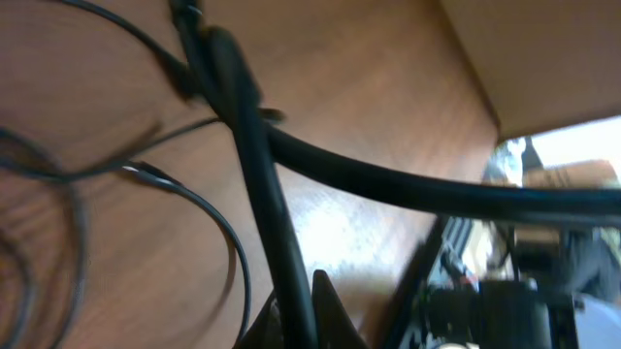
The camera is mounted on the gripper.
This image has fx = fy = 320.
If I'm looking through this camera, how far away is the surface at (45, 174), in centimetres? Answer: 21.6cm.
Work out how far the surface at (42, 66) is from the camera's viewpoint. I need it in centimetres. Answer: 22.7cm.
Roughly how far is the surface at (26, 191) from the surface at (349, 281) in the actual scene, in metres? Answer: 0.306m.
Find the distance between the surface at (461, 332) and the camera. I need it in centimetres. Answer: 35.7cm.
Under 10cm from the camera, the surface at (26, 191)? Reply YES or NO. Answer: NO.
